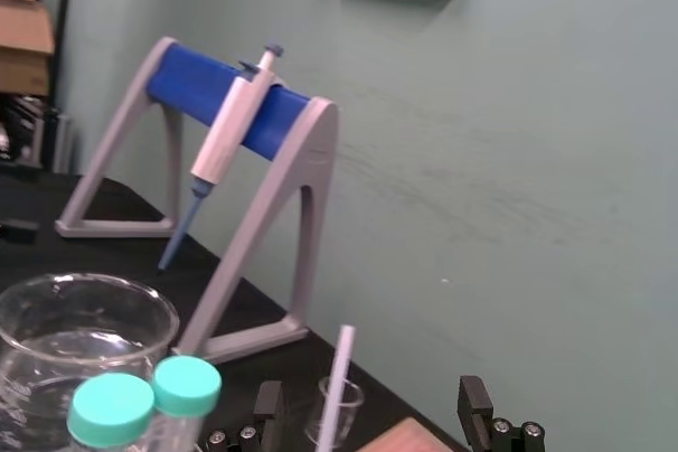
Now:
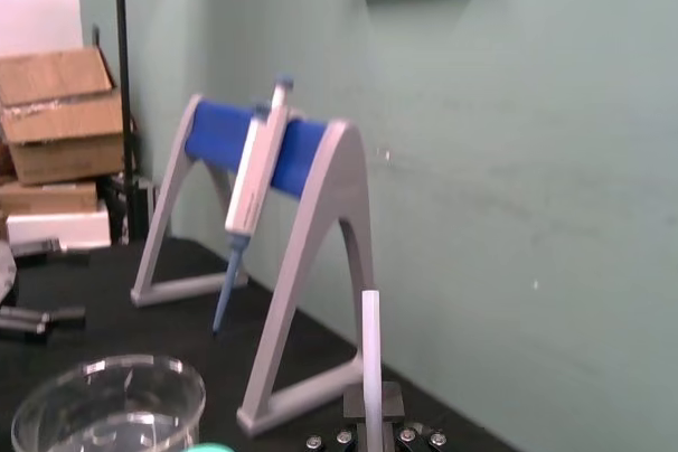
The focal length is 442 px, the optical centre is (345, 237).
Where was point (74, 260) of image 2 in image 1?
[23, 174]
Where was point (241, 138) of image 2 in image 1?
[217, 91]
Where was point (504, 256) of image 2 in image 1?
[423, 251]
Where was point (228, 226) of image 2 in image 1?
[196, 171]
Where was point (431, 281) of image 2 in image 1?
[353, 264]
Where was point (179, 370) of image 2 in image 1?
[154, 298]
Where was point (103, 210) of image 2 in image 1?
[1, 133]
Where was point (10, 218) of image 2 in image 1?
out of view
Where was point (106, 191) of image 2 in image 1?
[8, 113]
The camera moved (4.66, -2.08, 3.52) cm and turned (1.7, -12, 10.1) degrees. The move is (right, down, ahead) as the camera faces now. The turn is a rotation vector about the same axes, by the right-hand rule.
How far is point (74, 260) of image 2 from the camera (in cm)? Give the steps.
Same point in image 1: (23, 174)
Lens distortion: small
With the camera's turn undone = (23, 174) rotated by (-1.7, 12, -10.1) degrees = (144, 237)
Parallax in x = 144 − 74 = 70 px
Pixels from centre = 144 − 345 = -201 px
Depth = (focal length × move right − pixels from centre × move ahead) / parallax = (442 × 4.66 − (-201) × 3.52) / 70 = (2059.72 − (-707.52)) / 70 = 2767.24 / 70 = 39.5 cm
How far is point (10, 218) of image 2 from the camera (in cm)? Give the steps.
Same point in image 1: out of view, so can't triangulate
Depth by eye ≈ 151.4 cm
